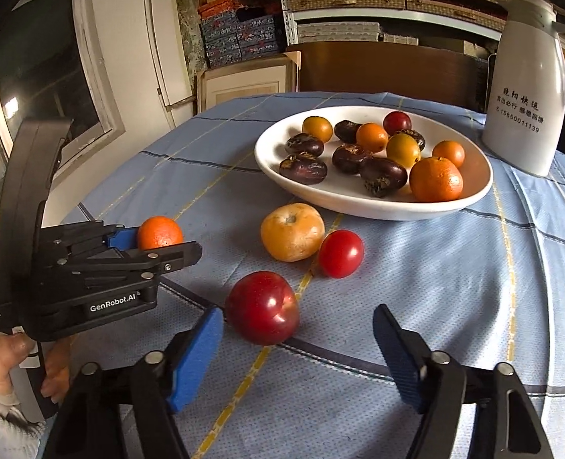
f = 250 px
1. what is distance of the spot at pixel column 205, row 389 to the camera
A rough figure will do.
Depth: 12 cm.
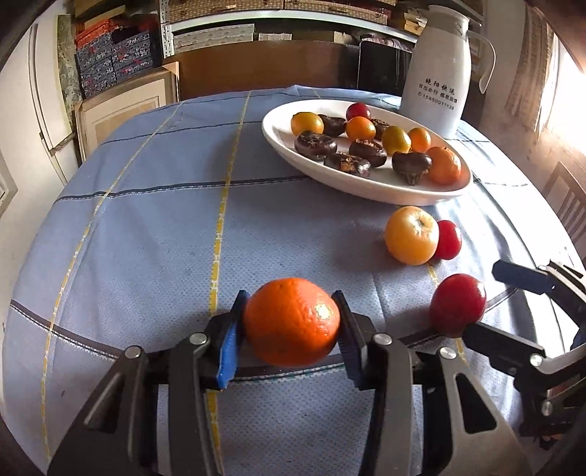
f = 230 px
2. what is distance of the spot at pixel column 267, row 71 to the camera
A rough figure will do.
Depth: 84 cm.
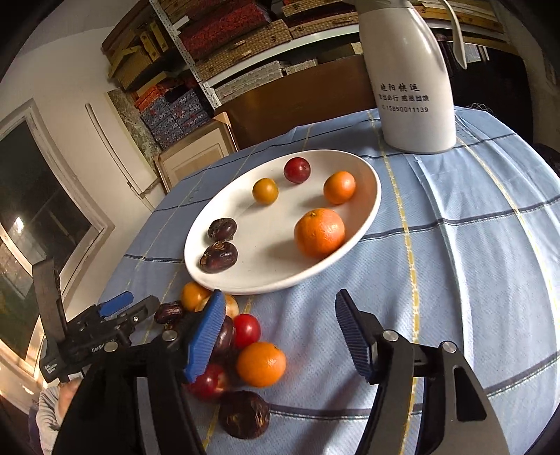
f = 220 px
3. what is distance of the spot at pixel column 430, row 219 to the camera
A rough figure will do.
Depth: 18 cm.
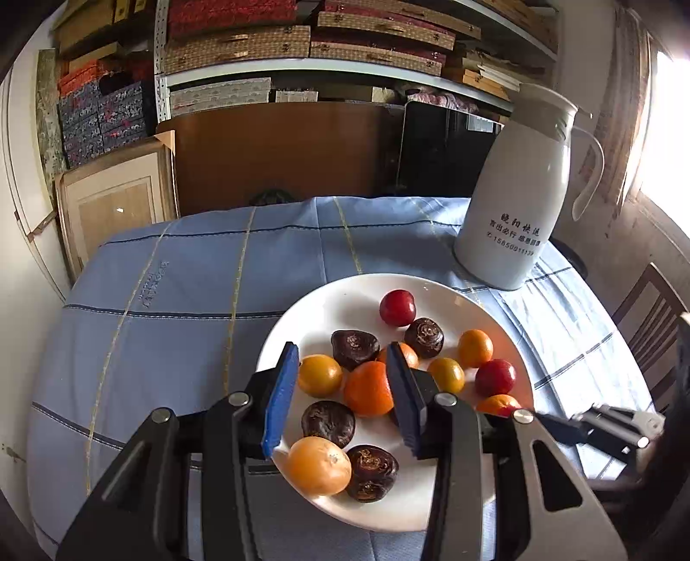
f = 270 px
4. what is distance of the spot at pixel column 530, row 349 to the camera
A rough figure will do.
Depth: 27 cm.
